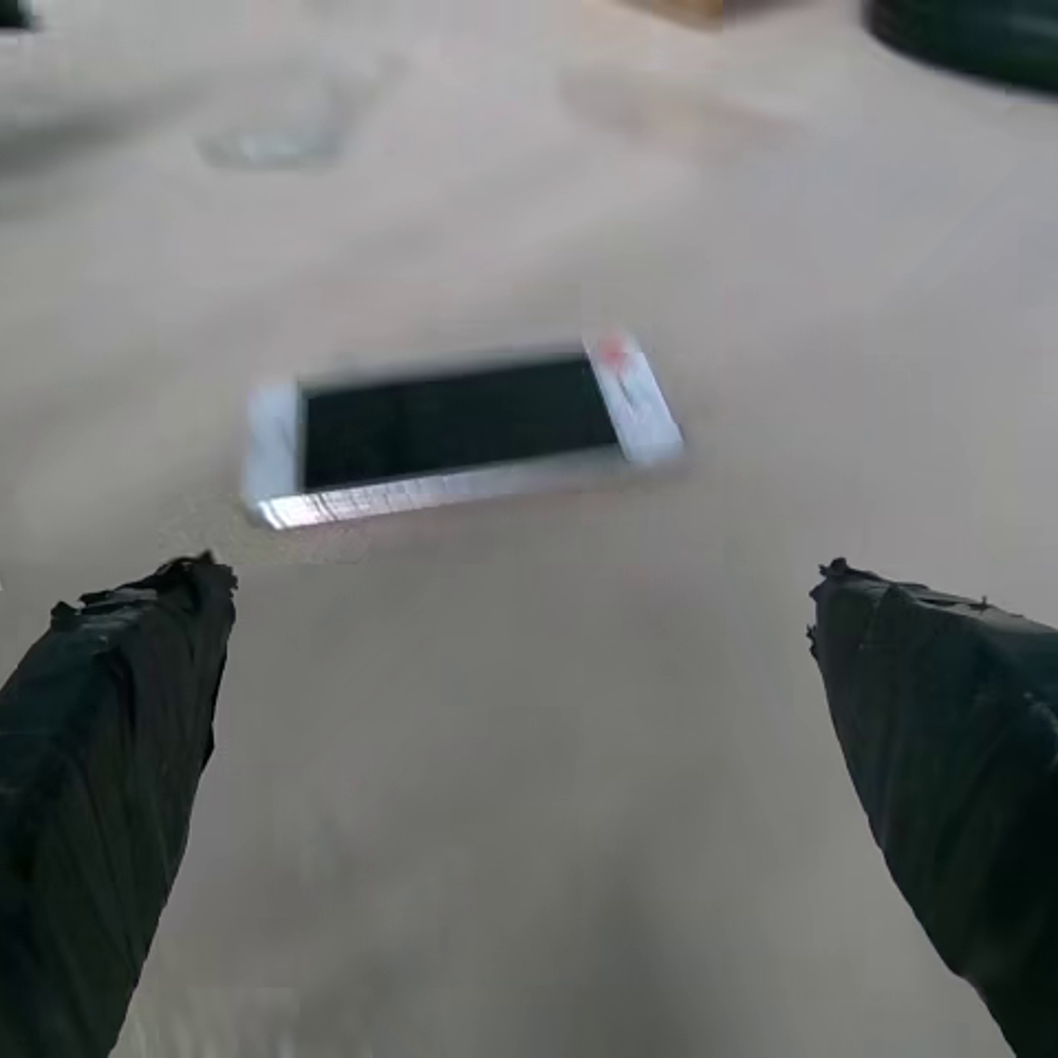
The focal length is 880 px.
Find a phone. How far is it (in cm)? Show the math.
Location: (461, 430)
Opposite edges: (242, 461), (666, 400)
Apparent size = sqrt((666 - 242)^2 + (461 - 400)^2) = 428 px
Real size: about 12.2 cm
Distance from the camera = focal length * real size / apparent size = 880 * 12.2 / 428 = 25.1 cm
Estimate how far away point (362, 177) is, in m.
0.367
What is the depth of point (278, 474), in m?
0.245
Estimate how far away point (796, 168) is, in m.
0.332
